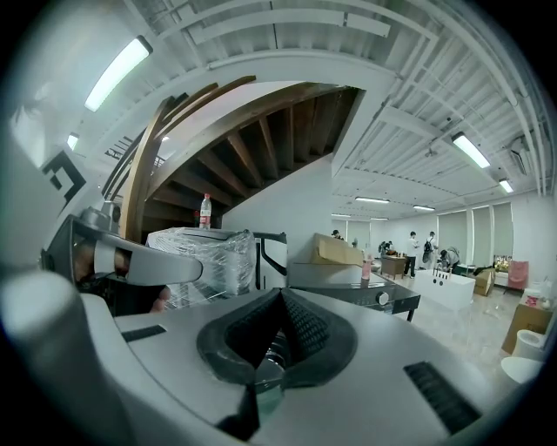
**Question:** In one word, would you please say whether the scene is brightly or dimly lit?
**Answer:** Brightly

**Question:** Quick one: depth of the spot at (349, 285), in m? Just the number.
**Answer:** 0.60

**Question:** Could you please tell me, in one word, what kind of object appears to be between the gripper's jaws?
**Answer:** Bottle

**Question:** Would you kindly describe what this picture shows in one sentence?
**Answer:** A fisheye view from a gripper shows a bright indoor room with a wooden staircase overhead, a plastic-wrapped item with a red-capped bottle on top, a dark table with a cardboard box nearby, and several people in the background on the right.

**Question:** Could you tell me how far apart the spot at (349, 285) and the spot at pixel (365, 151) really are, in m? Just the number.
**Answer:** 2.40

